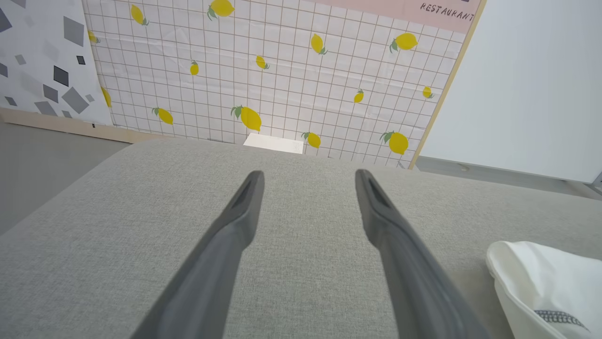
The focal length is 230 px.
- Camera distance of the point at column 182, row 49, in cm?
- Its depth is about 78 cm.
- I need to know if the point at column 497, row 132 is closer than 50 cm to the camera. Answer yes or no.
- No.
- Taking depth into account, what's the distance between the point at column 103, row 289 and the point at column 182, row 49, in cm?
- Roughly 82 cm.
